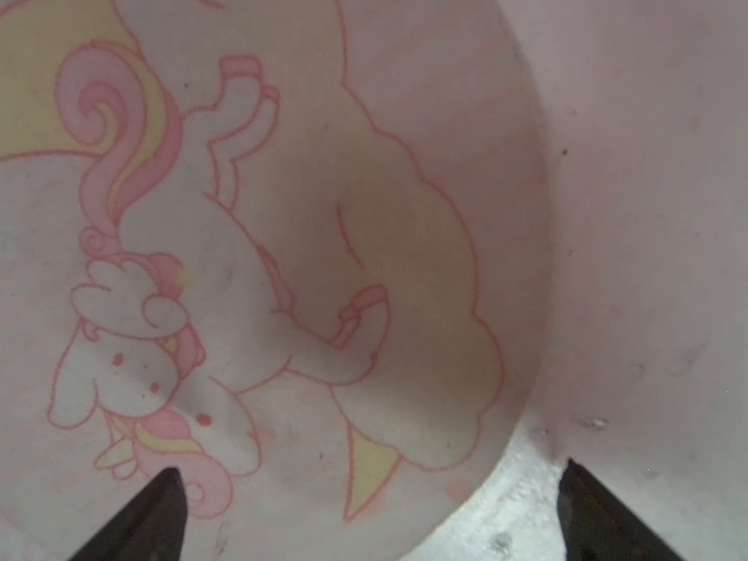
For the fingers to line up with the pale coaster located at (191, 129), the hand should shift 39mm to the left.
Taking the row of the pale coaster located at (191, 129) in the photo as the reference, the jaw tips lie below it.
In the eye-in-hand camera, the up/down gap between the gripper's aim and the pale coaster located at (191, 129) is 67mm up.
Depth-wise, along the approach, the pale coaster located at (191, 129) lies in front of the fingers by 35mm.
